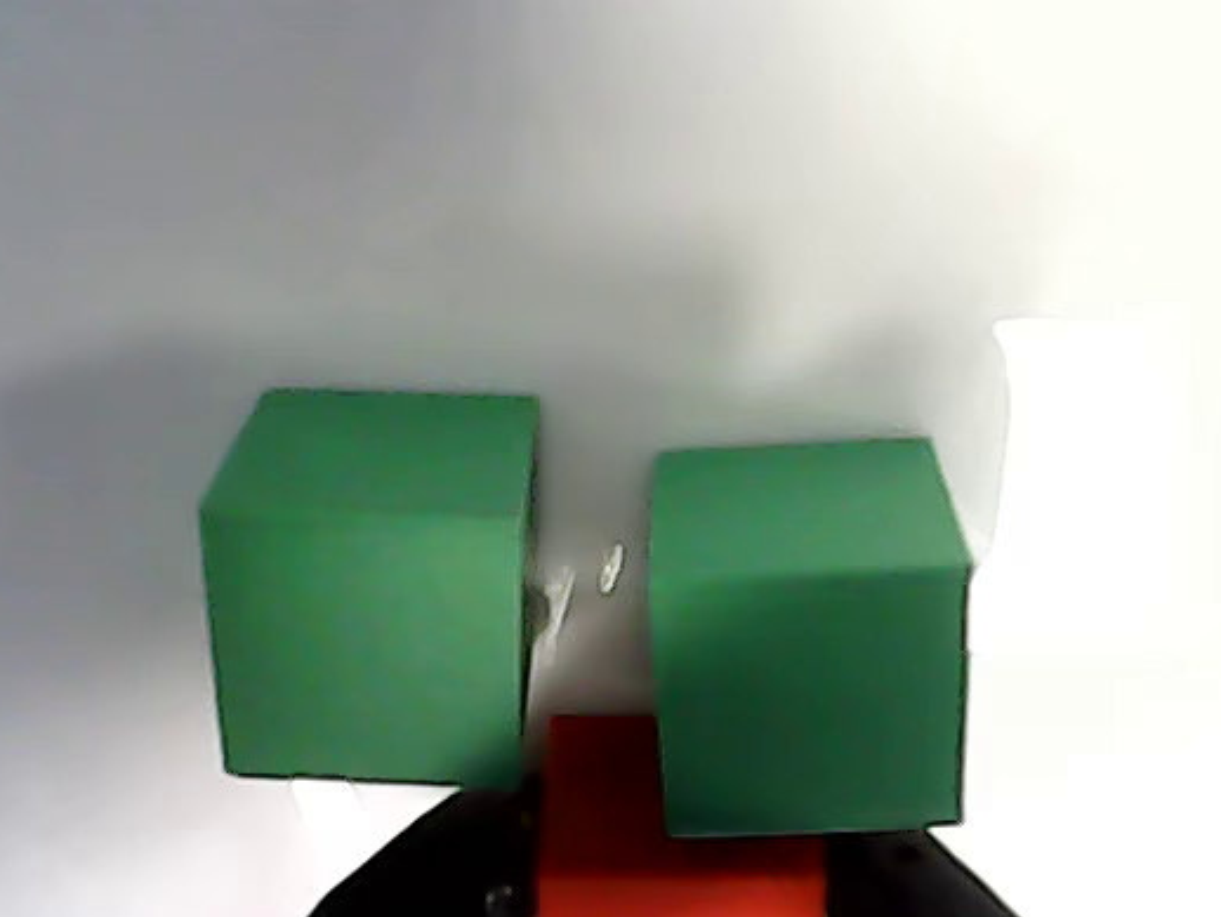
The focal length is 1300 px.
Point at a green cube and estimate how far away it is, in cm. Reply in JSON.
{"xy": [364, 517], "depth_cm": 8.0}
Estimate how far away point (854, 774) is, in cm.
8.7
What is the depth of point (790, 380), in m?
0.10
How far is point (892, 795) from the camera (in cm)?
8.7
